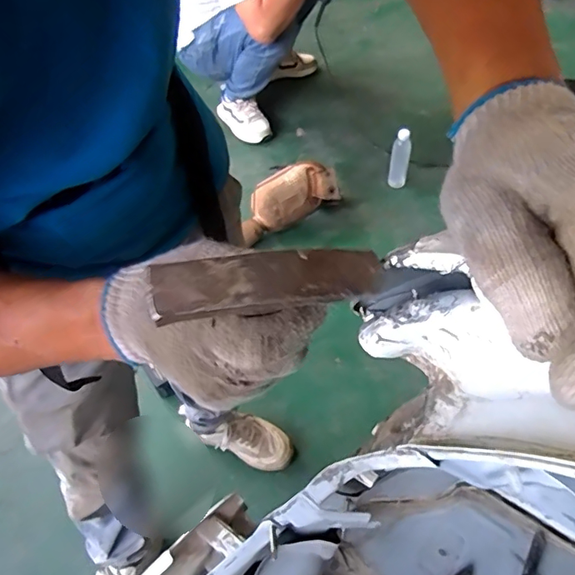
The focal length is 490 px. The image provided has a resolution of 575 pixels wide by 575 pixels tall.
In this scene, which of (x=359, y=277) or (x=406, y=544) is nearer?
(x=359, y=277)

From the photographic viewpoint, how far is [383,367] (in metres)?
1.230

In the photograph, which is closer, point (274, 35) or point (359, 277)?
point (359, 277)

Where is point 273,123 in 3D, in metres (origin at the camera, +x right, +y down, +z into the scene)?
(-0.054, -0.637, 1.909)

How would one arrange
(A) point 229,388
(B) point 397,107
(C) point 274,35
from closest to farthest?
1. (A) point 229,388
2. (C) point 274,35
3. (B) point 397,107

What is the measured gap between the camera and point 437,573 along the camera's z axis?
594 mm

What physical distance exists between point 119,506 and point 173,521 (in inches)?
8.79

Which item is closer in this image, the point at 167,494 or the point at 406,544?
the point at 406,544

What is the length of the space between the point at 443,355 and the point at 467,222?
72 millimetres

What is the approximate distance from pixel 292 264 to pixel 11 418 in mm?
1343

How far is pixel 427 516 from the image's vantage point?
0.633 metres

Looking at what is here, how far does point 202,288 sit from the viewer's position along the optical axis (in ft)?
0.624

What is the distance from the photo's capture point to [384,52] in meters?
2.214

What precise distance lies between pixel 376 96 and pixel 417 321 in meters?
1.995

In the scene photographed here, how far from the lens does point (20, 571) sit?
41.33 inches

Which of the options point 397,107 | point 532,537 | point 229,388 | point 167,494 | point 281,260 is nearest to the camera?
point 281,260

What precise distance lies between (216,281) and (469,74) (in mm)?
155

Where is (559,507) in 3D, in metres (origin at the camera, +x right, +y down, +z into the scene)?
(0.335, 0.271, 0.603)

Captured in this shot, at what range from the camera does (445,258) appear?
8.10 inches

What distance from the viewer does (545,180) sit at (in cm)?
17.2

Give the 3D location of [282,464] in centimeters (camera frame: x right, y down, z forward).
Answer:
(-1.1, 41.2, 114.0)

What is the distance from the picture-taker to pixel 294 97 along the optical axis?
2.026 meters

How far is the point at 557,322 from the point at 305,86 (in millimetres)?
2077
